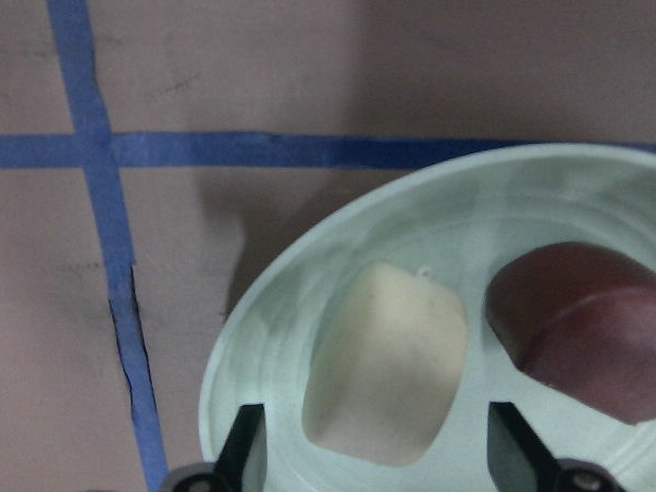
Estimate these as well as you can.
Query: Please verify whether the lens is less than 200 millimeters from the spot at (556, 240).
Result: yep
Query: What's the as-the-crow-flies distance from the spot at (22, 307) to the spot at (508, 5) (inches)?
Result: 6.9
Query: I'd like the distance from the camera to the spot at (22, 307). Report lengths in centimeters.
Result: 17.0
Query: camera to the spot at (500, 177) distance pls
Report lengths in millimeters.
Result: 140
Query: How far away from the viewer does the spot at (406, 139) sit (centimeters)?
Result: 14.6
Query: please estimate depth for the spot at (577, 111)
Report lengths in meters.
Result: 0.143
